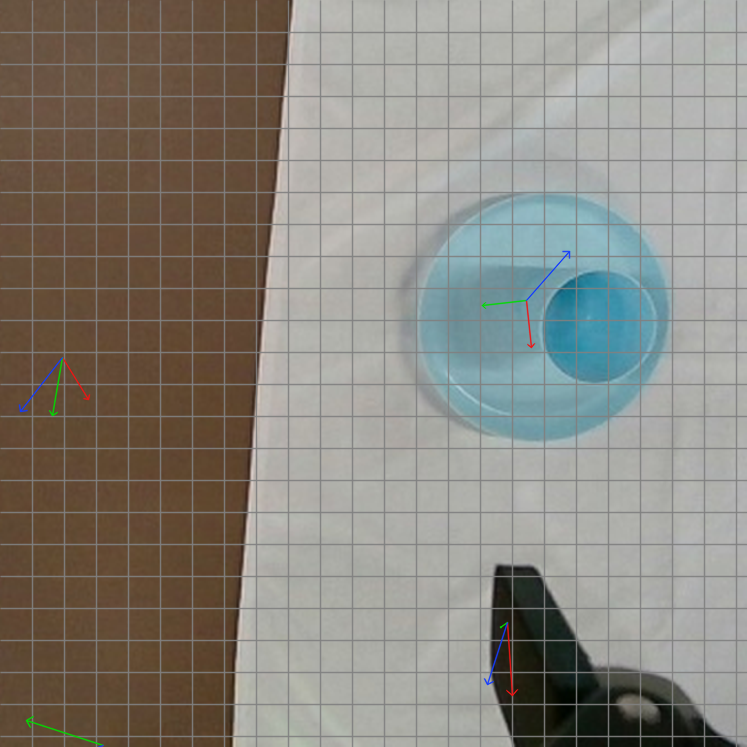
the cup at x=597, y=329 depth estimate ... 59.9 cm.
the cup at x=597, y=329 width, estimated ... 7.4 cm.
